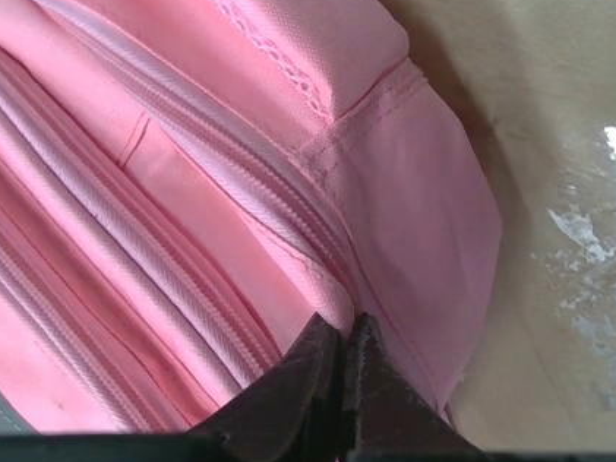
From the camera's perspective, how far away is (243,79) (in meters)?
0.142

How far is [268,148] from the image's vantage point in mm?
135

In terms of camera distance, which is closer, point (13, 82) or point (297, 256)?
point (297, 256)

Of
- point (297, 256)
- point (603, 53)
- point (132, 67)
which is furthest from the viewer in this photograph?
point (603, 53)

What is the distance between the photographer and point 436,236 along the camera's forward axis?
0.157 metres

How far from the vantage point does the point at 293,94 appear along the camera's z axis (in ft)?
0.457

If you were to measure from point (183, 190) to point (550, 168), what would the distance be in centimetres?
13.2

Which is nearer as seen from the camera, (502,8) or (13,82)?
(13,82)

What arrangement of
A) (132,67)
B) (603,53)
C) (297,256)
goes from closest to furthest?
(297,256)
(132,67)
(603,53)

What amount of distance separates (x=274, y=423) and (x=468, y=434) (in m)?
0.247

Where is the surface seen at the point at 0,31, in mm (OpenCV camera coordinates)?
(-82, -54, 163)

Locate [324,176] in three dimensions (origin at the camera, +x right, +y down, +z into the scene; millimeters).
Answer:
(4, -13, 132)

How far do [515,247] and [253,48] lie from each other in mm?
139

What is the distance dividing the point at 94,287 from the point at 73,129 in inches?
1.63

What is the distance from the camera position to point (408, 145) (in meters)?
0.149

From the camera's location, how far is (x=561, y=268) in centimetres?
21.9

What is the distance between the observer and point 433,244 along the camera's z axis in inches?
6.15

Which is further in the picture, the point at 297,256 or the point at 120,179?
the point at 120,179

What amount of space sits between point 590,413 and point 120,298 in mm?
207

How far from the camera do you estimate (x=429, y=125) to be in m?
0.154

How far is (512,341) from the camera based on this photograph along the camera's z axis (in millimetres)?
249

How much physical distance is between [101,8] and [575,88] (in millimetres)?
147

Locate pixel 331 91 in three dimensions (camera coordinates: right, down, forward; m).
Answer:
(0.006, -0.034, 0.137)
